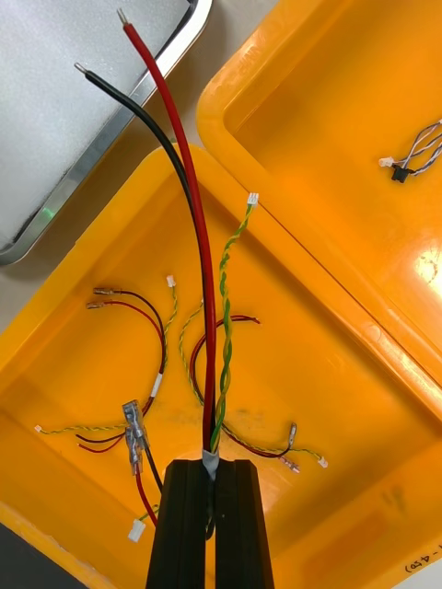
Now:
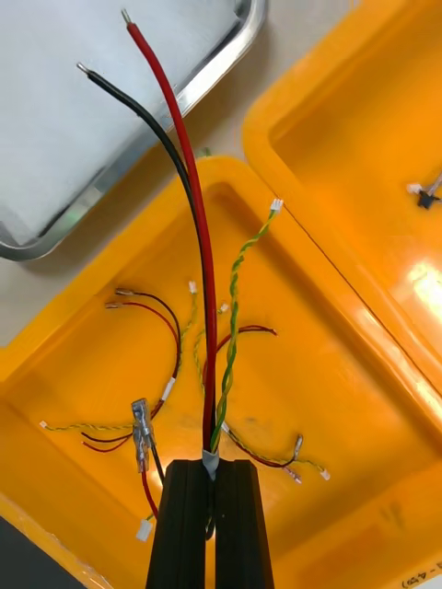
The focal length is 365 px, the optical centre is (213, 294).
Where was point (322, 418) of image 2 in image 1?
[315, 405]
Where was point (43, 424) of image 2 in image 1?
[38, 428]
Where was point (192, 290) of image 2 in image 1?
[171, 284]
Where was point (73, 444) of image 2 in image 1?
[68, 446]
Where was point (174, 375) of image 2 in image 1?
[161, 371]
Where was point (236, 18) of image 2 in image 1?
[189, 5]
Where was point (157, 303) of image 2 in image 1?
[138, 300]
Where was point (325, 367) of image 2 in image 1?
[313, 353]
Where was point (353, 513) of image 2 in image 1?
[355, 500]
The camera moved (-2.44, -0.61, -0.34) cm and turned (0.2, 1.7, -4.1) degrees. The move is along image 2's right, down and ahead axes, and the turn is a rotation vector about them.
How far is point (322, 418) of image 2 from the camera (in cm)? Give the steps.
In image 1: (315, 405)
Lens distortion: small
With the camera's turn undone = (315, 405) rotated by (-0.2, -1.7, 4.1) degrees = (295, 412)
Shift in x = 295 - 322 = -27 px
Pixels from centre = 295 - 213 = 82 px
Depth = (focal length * move right - pixels from centre * move ahead) / shift = (365 * (-2.44) - 82 * (-0.34)) / (-27) = (-890.6 - (-27.88)) / (-27) = -862.72 / (-27) = 32.0 cm
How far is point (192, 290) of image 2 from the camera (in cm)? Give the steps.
In image 1: (171, 284)
Lens distortion: small
With the camera's turn undone = (171, 284) rotated by (-0.2, -1.7, 4.1) degrees = (161, 282)
Shift in x = 161 - 192 = -31 px
Pixels from centre = 161 - 213 = -52 px
Depth = (focal length * move right - pixels from centre * move ahead) / shift = (365 * (-2.44) - (-52) * (-0.34)) / (-31) = (-890.6 - 17.68) / (-31) = -908.28 / (-31) = 29.3 cm
